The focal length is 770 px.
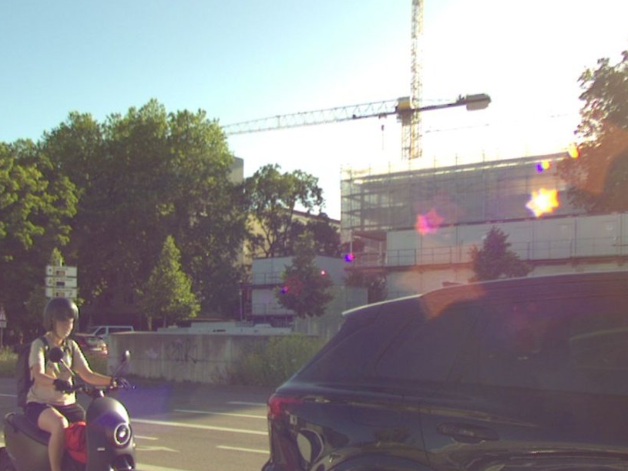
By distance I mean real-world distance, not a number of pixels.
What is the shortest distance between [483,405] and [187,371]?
14253 millimetres

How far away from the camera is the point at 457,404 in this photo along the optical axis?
3147 mm

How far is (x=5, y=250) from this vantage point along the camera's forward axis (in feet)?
208

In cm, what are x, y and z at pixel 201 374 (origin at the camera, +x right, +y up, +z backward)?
(-249, -295, -1654)

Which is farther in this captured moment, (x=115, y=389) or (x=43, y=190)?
(x=43, y=190)

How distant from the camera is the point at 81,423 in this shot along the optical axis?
219 inches

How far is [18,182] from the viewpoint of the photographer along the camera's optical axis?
200 ft

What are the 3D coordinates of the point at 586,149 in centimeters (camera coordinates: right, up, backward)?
(2088, 629, -6513)

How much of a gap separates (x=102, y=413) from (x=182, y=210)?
7543 cm

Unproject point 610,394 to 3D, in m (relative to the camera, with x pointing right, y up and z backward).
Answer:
(1.13, -0.61, -3.14)

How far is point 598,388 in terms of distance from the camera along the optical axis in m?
3.08

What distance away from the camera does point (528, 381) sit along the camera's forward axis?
312 centimetres

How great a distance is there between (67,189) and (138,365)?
5337 centimetres

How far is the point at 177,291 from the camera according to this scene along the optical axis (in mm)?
40008

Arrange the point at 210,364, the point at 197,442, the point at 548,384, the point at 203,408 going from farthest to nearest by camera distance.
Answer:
the point at 210,364
the point at 203,408
the point at 197,442
the point at 548,384

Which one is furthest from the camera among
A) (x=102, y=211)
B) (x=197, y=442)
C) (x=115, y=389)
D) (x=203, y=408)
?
(x=102, y=211)

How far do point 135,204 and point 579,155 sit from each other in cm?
3856

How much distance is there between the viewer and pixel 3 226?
206ft

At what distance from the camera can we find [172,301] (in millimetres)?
39682

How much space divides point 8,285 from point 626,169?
47.9 metres

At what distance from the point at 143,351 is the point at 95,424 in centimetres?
1213

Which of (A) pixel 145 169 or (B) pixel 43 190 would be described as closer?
(B) pixel 43 190

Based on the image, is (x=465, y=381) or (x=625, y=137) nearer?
(x=465, y=381)
